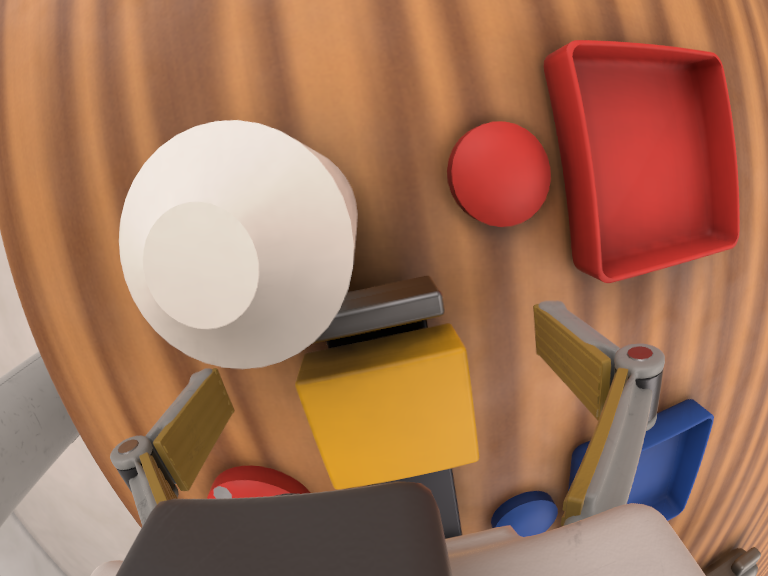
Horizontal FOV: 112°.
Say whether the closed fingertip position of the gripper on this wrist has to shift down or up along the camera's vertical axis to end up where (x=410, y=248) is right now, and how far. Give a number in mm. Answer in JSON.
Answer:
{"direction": "up", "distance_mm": 51}

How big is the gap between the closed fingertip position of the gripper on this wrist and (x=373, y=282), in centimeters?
3.9

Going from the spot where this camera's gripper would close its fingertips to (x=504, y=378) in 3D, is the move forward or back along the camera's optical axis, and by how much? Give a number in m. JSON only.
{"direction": "forward", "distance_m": 0.035}

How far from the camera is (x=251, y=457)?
210 millimetres

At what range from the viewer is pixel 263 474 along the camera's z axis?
20.6cm

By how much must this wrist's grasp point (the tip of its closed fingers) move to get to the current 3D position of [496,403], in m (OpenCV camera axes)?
(0.067, 0.032, 0.039)

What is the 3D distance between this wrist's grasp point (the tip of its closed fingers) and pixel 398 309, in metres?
0.039

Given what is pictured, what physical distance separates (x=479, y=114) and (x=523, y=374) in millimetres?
138

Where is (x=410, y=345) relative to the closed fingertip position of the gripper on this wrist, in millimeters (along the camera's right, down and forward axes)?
(13, -12, -26)

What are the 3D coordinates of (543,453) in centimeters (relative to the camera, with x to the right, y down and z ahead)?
(10.2, 10.6, 22.2)

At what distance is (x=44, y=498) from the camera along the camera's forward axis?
1167 mm

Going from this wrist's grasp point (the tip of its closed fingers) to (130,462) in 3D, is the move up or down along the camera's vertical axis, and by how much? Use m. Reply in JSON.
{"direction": "down", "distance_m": 0.025}

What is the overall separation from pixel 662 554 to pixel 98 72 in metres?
0.261

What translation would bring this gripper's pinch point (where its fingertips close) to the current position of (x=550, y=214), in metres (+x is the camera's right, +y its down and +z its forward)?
(0.086, -0.069, 0.011)

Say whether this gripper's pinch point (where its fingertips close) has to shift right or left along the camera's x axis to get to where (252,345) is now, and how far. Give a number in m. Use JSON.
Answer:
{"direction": "left", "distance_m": 0.029}

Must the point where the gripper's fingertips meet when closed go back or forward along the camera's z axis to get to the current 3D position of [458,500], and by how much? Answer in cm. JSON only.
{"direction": "forward", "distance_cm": 5.9}

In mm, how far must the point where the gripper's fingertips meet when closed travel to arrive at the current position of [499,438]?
103

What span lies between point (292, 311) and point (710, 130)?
244 millimetres

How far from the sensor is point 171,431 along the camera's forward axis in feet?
0.398

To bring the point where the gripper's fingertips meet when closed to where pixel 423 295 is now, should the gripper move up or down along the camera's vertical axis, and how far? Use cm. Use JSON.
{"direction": "up", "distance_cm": 3.0}
